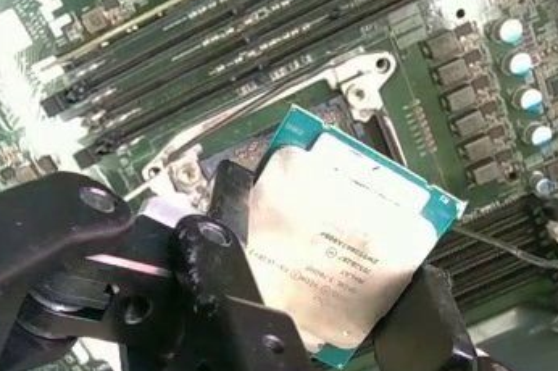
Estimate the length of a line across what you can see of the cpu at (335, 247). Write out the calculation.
Physical span ≈ 4.3 cm
Opposite edges: (249, 197), (403, 288)
Apparent span = √((403 − 249)² + (288 − 197)²) = 179 px
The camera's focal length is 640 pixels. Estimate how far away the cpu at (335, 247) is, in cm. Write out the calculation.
Depth = focal length × physical span ÷ apparent span = 640 × 4.3 ÷ 179 = 15.4 cm
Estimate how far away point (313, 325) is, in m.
0.157
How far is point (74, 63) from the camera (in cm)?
22.5
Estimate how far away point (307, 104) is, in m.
0.238
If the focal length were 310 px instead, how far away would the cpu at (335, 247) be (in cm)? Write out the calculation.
Depth = focal length × physical span ÷ apparent span = 310 × 4.3 ÷ 179 = 7.4 cm
